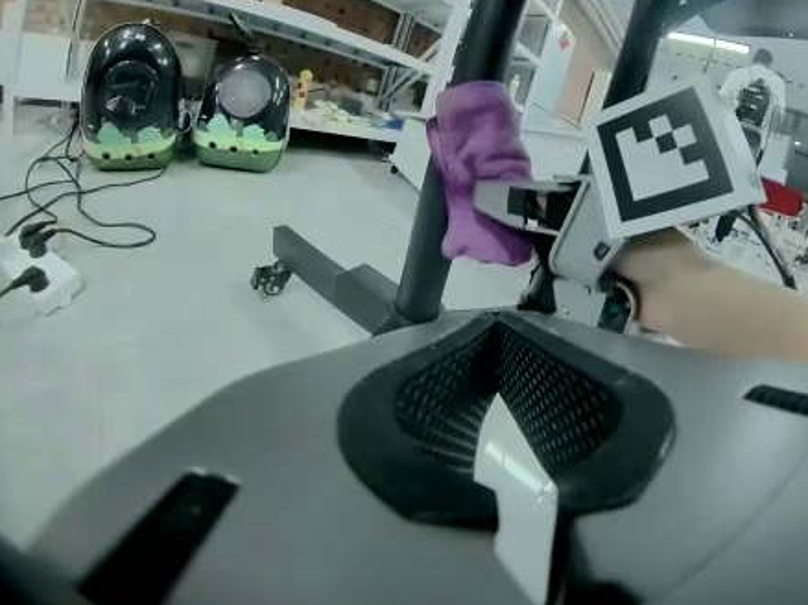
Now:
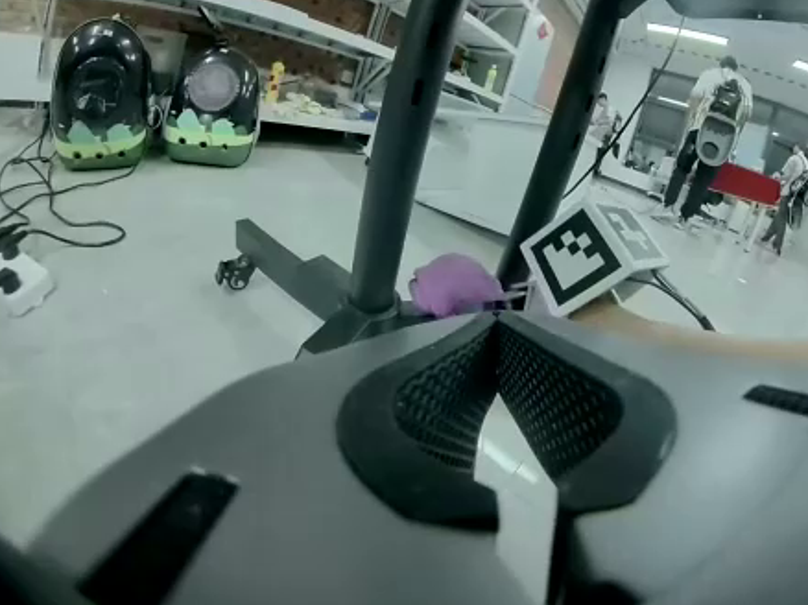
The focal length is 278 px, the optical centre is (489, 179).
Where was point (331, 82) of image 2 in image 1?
[356, 90]
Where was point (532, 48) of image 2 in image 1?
[553, 58]
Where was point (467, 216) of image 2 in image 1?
hidden
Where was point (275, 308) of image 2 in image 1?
[312, 315]
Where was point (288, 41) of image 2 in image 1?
[316, 49]
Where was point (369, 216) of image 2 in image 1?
[423, 228]
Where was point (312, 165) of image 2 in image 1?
[340, 171]
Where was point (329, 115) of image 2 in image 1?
[355, 122]
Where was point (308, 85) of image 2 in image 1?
[335, 93]
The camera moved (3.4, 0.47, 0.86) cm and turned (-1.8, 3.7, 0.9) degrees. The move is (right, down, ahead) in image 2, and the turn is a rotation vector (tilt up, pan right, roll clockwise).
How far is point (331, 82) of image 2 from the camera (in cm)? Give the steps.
Same point in image 1: (356, 90)
Lens distortion: too large to triangulate
Estimated depth ≈ 175.1 cm
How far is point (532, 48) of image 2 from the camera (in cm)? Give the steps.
Same point in image 1: (553, 58)
Lens distortion: small
With the camera's turn undone = (553, 58) rotated by (1.8, -3.7, -0.9) degrees = (533, 48)
Parallax in x = 533 − 532 = 1 px, too small to triangulate
Estimated depth ≈ 243.0 cm
